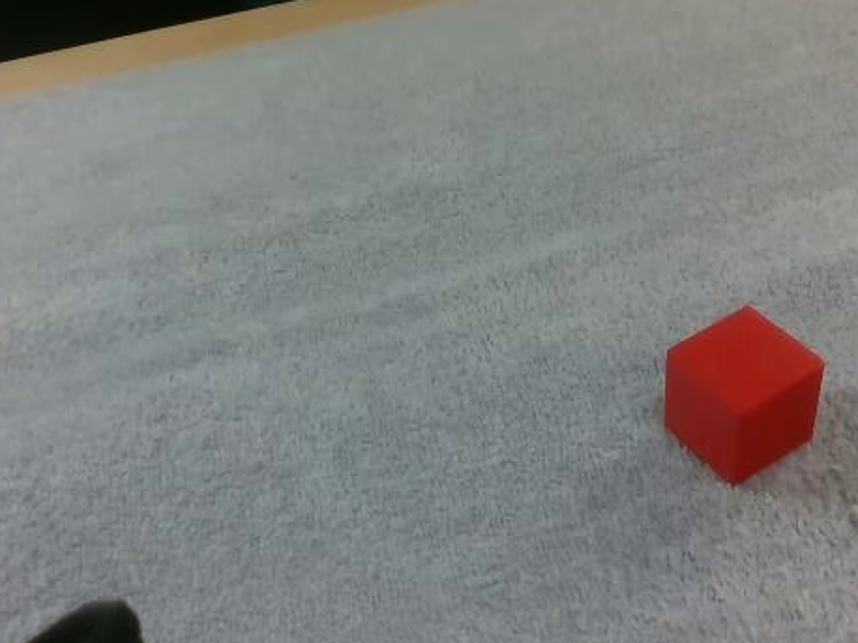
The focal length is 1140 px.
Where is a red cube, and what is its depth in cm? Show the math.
Location: (742, 381)
Edge pixels: (674, 434), (812, 351)
Apparent size = √((812 − 674)² + (434 − 351)²) = 161 px
True size ≈ 5.8 cm
Distance = focal length × true size / apparent size = 1140 × 5.8 / 161 = 41.1 cm
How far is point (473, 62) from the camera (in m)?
0.628
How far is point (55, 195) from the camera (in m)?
0.571
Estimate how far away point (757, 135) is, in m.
0.557
